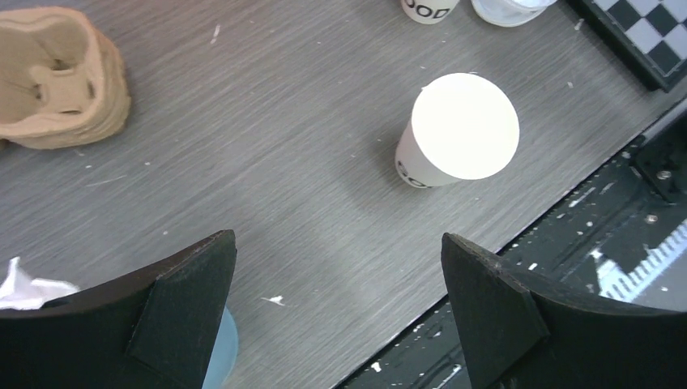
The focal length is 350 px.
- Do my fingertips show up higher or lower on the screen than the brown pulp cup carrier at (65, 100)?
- lower
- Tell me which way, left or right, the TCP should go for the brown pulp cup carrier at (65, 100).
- left
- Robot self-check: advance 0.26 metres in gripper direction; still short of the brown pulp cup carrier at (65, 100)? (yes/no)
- no
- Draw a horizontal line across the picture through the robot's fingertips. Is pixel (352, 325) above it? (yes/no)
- no
